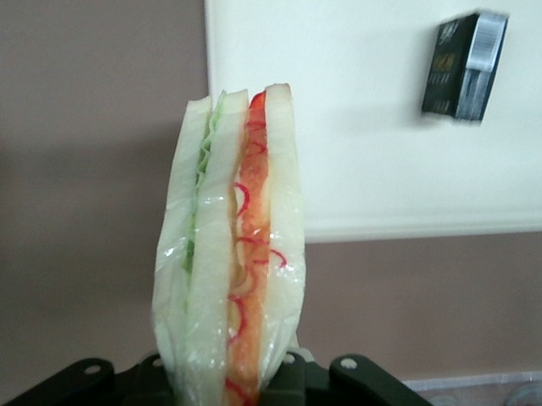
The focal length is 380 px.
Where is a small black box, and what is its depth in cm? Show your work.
Position in the image: (470, 39)
Opposite edges: (453, 116), (475, 13)
Apparent size = √((475 - 453)² + (116 - 13)²) = 105 px
Real size ≈ 6.8 cm
Distance = focal length · real size / apparent size = 380 · 6.8 / 105 = 24.6 cm
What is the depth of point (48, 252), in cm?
32.0
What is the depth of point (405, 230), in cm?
34.6
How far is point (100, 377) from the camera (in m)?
0.104
